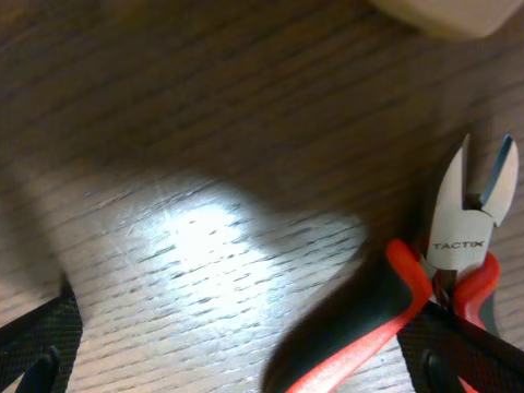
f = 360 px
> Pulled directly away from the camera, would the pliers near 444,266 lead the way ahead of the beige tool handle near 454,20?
Yes.
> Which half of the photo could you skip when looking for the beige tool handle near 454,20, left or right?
Left.
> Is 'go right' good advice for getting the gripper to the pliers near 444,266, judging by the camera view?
Yes.
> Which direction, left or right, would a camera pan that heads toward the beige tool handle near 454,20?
Right.
